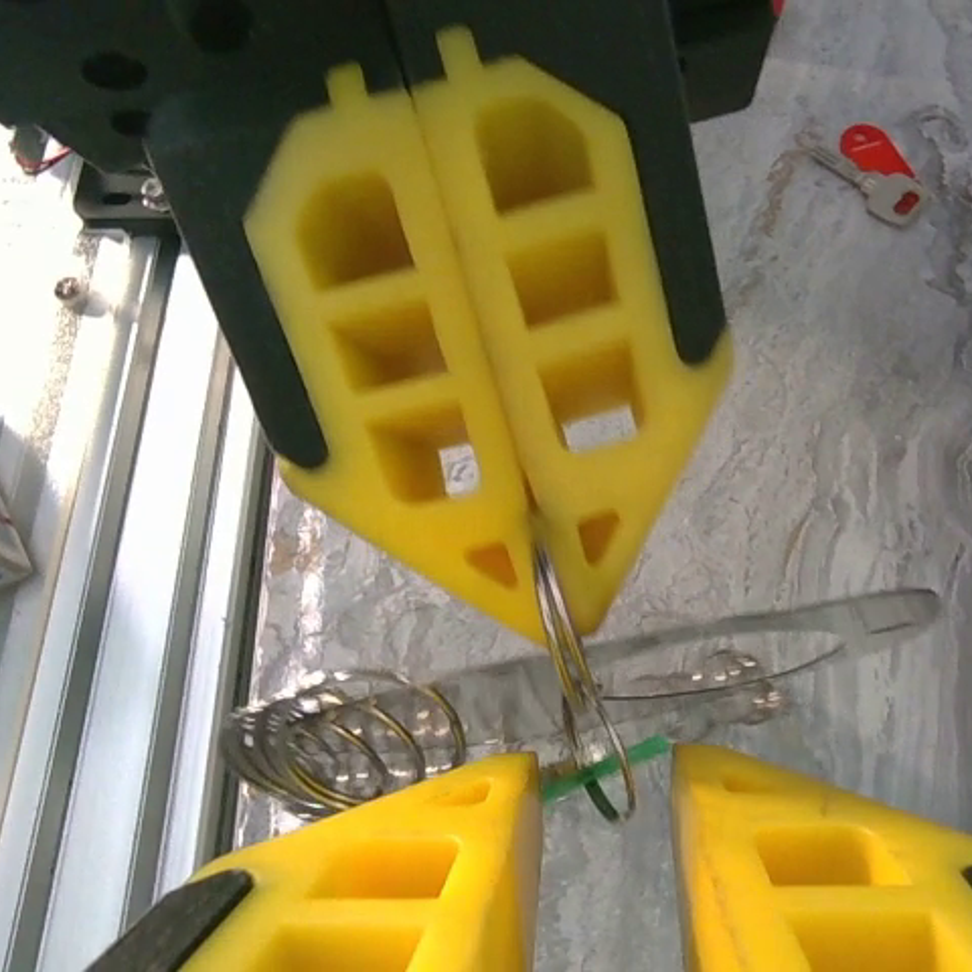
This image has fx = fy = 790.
- Tell me the sideways distance I'd have to cover to line up with the red key seen at (863, 142).
1. left: 11.6 cm 2. right: 11.6 cm
- 2. right: 11.6 cm
- Please report the up or down distance, in the wrist camera image, between the gripper's pointing line and the red key seen at (863, 142).
1. down: 6.2 cm 2. up: 6.2 cm
- 2. up: 6.2 cm
- How much more forward travel do the fingers need to be level with the red key seen at (863, 142)?
1. 15.7 cm 2. 30.4 cm 3. 8.1 cm
- 2. 30.4 cm
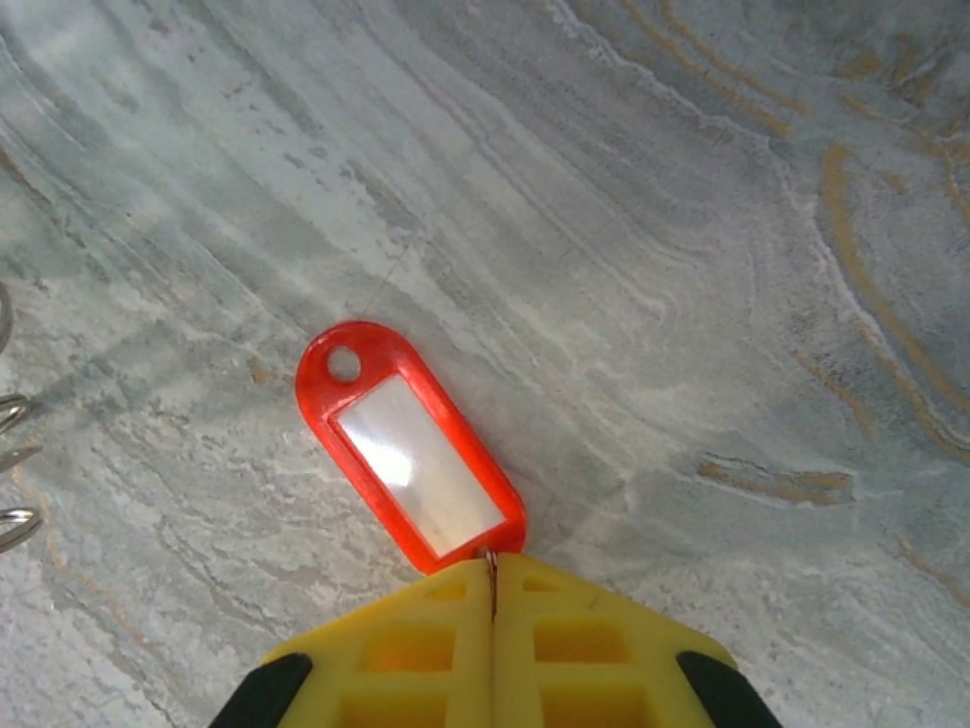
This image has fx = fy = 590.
- Tell me the sideways distance I'd have to cover to line up with the red key tag. I need it in centimeters.
- Left: 1.8 cm.
- Please report the up or down distance, in the wrist camera image, between the gripper's pointing line and the red key tag.
1. up: 2.3 cm 2. down: 2.3 cm
- 1. up: 2.3 cm
- How much more forward travel do the fingers need to be level with the red key tag?
1. 4.3 cm 2. 7.2 cm 3. 2.5 cm 4. 1.5 cm
- 4. 1.5 cm
